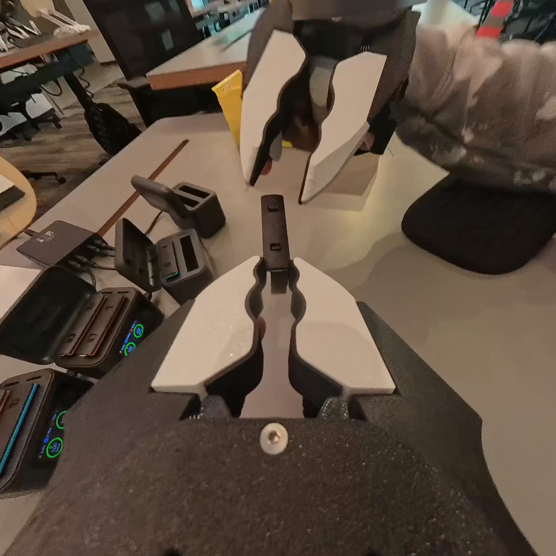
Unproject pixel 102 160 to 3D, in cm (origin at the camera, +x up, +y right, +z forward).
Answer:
(114.8, -171.2, 228.1)

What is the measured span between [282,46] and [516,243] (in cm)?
27.5

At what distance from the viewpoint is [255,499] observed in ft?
0.135

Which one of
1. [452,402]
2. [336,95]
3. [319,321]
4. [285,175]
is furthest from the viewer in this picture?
[285,175]

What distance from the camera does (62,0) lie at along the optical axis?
4425 millimetres

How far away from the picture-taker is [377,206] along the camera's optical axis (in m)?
0.318

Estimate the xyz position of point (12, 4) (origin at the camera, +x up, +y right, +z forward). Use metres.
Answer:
(1.534, -1.485, 1.307)

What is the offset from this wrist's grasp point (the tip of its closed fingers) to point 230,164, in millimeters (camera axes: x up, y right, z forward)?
(211, -91, 308)

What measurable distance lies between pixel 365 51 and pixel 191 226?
10.03 inches

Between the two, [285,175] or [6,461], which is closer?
[6,461]

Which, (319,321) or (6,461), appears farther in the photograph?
(6,461)

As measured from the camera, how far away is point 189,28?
120.3 centimetres

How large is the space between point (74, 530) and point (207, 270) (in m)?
0.203

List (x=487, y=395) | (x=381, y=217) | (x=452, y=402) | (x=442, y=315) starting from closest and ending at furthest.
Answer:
(x=452, y=402) → (x=487, y=395) → (x=442, y=315) → (x=381, y=217)

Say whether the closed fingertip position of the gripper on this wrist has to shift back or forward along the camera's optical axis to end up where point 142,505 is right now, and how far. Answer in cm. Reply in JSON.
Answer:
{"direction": "back", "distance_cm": 10.4}

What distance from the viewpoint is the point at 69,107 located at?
391.1cm

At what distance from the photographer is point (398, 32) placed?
134mm

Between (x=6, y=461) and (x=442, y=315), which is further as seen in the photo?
(x=442, y=315)

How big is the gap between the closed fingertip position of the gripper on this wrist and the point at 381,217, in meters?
0.223

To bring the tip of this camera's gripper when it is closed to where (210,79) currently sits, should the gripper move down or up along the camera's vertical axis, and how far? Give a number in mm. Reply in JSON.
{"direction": "up", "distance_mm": 487}

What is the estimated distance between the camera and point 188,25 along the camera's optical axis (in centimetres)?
119.7

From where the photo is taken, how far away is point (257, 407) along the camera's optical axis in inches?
7.57

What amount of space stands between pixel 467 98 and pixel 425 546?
0.292 meters

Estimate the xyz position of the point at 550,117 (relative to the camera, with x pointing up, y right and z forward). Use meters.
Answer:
(0.135, 0.230, 0.196)

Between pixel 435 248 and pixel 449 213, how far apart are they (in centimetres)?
5.2

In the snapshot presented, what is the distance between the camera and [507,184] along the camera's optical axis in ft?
0.813

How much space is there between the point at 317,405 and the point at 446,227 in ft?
0.886
